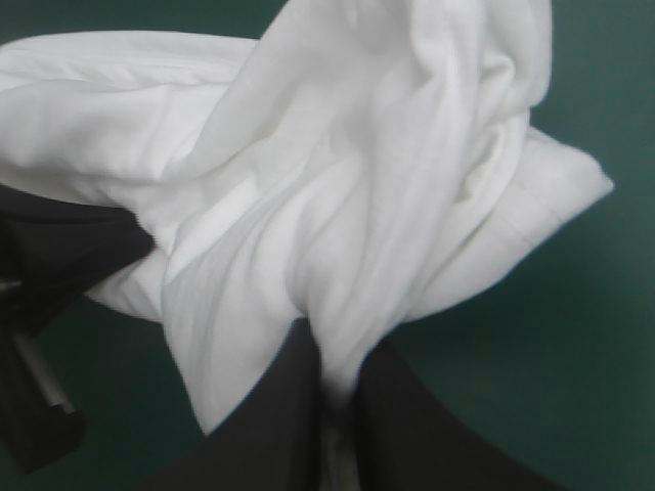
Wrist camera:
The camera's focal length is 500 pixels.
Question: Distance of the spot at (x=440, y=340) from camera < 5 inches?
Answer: Nope.

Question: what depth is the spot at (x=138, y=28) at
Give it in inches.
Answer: 9.9 inches.

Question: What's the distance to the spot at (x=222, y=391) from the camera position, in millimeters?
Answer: 139 millimeters.

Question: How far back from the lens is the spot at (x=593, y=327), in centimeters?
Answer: 17.6 centimeters.

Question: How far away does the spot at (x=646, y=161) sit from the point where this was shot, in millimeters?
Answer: 166 millimeters.

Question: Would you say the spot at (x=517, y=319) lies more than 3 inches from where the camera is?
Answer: Yep.

